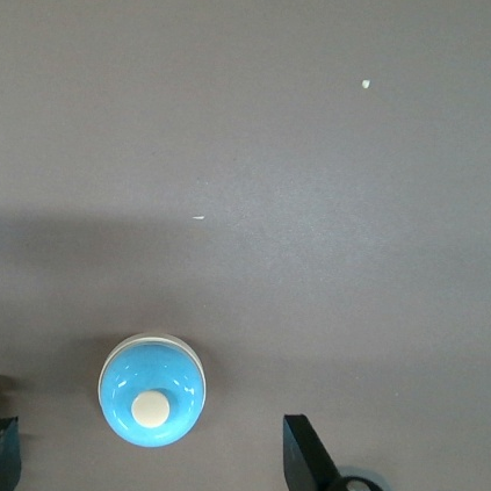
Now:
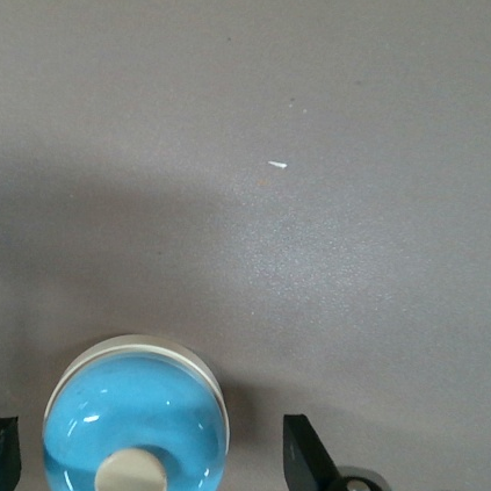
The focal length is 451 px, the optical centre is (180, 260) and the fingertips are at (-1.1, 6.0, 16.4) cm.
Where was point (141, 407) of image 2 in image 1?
[148, 370]
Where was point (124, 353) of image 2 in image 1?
[136, 344]
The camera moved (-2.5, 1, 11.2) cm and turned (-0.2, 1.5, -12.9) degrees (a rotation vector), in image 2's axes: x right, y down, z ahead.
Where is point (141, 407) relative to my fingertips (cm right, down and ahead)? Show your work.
Same point in image 1: (148, 370)
Lens distortion: small
Corrected for the turn = (148, 370) rotated by (0.2, -1.5, 12.9) degrees = (113, 357)
Shift in y = 357 - 407 = -50 px
Pixels from centre = 357 - 260 = 97 px
Depth = (focal length * move down - pixels from centre * move ahead) / shift = (451 * 1 - 97 * 11.2) / (-50) = (451 - 1086.4) / (-50) = -635.4 / (-50) = 12.7 cm
Right of the camera = (x - centre x) * depth / focal length = (141 - 180) * 12.7 / 451 = -1.1 cm
Down from the camera = (y - centre y) * depth / focal length = (407 - 260) * 12.7 / 451 = 4.1 cm
From the fingertips = (right, down, depth) - fingertips = (-1.1, 4.1, 12.7) - (-1.1, 6.0, 16.4) = (0.0, -1.9, -3.7) cm
If I closed now, would that point be between the fingertips? no
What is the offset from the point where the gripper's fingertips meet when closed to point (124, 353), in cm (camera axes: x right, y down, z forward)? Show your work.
Same point in image 1: (136, 344)
Lens distortion: small, but the point shifts too little to triangulate reliably
Depth ~ 14.7 cm
Right of the camera = (x - centre x) * depth / focal length = (124 - 180) * 14.7 / 451 = -1.8 cm
Down from the camera = (y - centre y) * depth / focal length = (353 - 260) * 14.7 / 451 = 3.0 cm
From the fingertips = (right, down, depth) - fingertips = (-1.8, 3.0, 14.7) - (-1.1, 6.0, 16.4) = (-0.7, -3.0, -1.7) cm
If I closed now, would that point be between the fingertips? no
